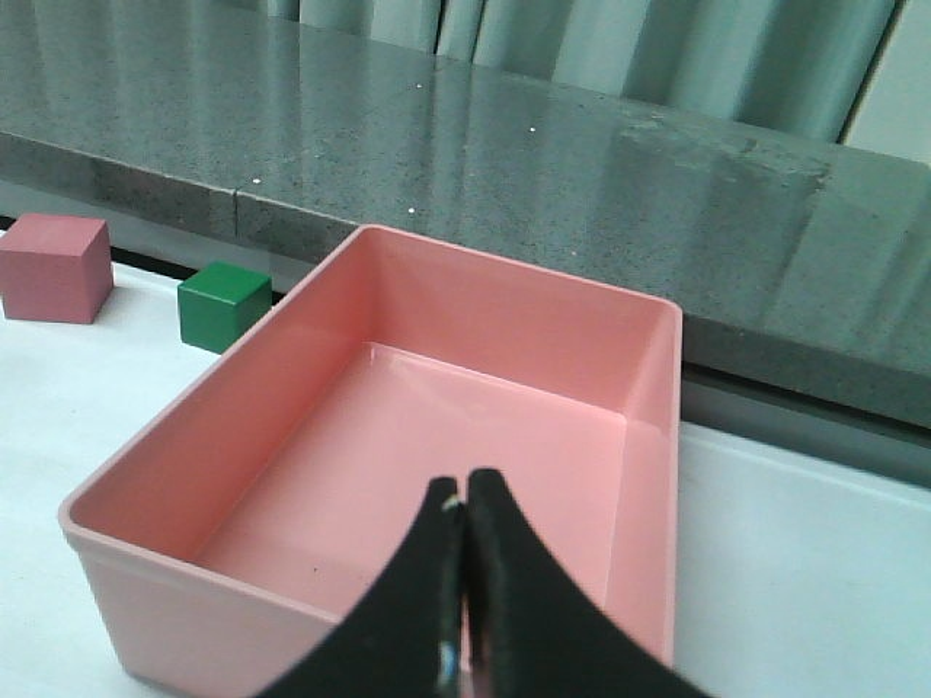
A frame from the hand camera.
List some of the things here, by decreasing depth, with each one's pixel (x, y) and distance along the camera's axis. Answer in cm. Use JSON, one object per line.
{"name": "green block", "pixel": [220, 301], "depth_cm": 51.0}
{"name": "dark pink block", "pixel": [54, 268], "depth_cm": 51.0}
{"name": "pink plastic bin", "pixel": [237, 528], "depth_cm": 39.9}

